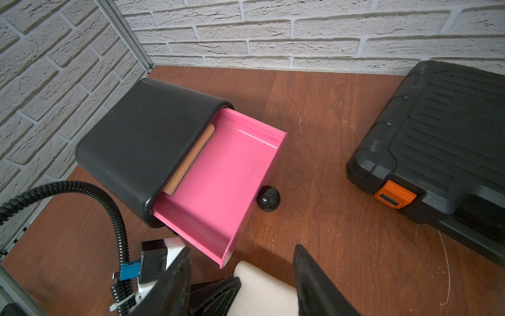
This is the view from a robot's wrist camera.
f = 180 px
(1) need width of the round black knob
Use centimetres.
Solution: The true width of the round black knob is 3.2 cm.
